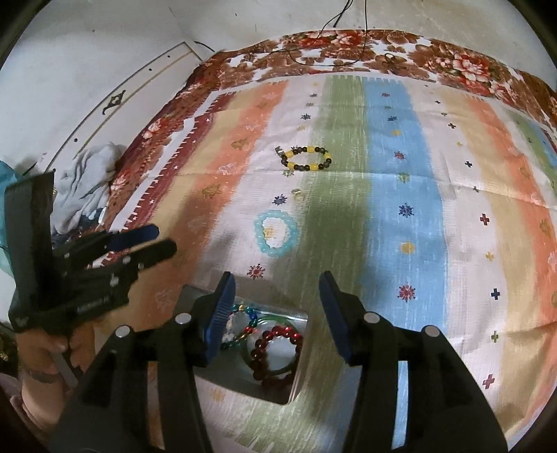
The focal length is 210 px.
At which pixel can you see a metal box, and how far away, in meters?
(296,378), 0.146 meters

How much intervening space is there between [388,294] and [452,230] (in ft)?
0.45

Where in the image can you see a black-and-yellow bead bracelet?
(306, 159)

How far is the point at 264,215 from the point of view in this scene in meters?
0.32

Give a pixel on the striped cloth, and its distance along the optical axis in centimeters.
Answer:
[418,209], 25.6 centimeters

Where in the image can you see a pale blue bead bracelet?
[277, 233]

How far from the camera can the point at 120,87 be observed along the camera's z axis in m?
0.60

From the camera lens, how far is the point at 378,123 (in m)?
0.36

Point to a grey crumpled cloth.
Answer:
[87,181]

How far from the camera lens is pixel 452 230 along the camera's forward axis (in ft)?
0.73

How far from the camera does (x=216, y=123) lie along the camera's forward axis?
525 millimetres

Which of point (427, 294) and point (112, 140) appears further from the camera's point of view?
point (112, 140)

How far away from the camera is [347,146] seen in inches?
13.85

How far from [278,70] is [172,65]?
633 millimetres

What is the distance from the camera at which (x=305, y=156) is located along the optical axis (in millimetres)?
365

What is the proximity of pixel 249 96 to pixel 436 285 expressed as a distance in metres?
0.66

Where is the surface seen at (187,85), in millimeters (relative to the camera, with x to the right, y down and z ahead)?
(-439, -677, 804)

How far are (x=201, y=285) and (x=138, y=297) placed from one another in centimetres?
13.9

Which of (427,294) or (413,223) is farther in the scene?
(413,223)

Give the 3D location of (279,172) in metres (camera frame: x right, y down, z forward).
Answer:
(0.001, -0.092, 0.362)

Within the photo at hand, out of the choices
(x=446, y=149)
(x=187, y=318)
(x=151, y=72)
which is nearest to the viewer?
(x=187, y=318)

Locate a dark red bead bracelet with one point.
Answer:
[277,355]

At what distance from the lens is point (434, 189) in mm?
261
